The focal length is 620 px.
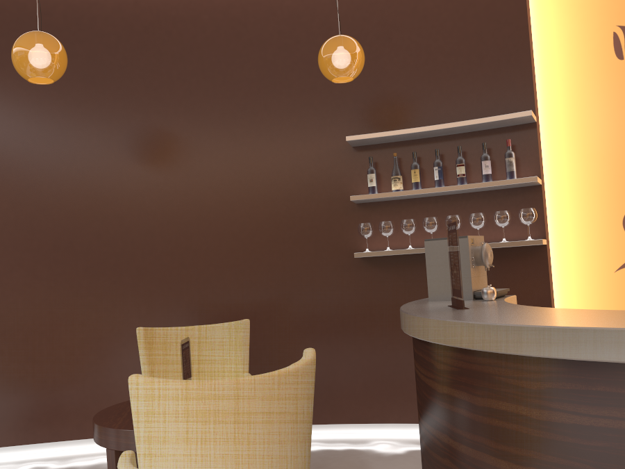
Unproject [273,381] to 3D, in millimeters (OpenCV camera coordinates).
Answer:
(-130, 494, 2069)

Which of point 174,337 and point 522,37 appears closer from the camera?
point 174,337

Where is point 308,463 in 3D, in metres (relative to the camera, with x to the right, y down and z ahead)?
(-0.01, 0.85, 2.28)

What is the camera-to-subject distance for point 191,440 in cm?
197

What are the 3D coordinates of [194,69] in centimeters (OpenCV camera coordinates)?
(-96, -134, 500)

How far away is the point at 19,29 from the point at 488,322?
14.8 feet

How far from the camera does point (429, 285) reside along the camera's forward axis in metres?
3.37

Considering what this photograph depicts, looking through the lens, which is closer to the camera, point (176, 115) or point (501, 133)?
point (501, 133)

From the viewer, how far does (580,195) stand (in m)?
4.93

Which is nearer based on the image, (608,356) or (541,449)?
(608,356)

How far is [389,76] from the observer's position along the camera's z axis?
4764mm

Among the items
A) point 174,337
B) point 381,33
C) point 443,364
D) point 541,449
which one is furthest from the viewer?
point 381,33

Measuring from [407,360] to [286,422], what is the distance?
2.69 metres

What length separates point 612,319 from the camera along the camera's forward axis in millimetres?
1987

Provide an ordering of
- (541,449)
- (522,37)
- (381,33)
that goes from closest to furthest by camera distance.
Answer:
(541,449), (522,37), (381,33)

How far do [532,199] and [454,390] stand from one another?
238 centimetres

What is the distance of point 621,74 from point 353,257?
8.14 ft

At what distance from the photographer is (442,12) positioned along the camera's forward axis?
183 inches

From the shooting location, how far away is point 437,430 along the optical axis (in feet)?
8.38

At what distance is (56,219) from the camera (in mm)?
4873

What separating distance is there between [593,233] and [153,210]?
11.5ft

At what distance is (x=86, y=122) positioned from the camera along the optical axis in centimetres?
494

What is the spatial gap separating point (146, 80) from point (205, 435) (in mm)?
3694
